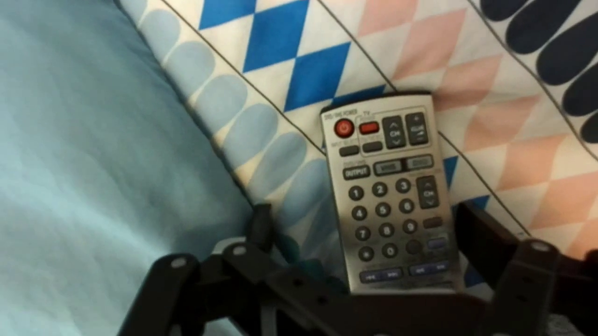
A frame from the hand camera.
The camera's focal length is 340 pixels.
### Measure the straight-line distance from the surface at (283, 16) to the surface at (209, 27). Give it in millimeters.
Roughly 32 mm in a straight line.

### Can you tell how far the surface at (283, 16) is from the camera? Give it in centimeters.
It's about 14.5 cm away.

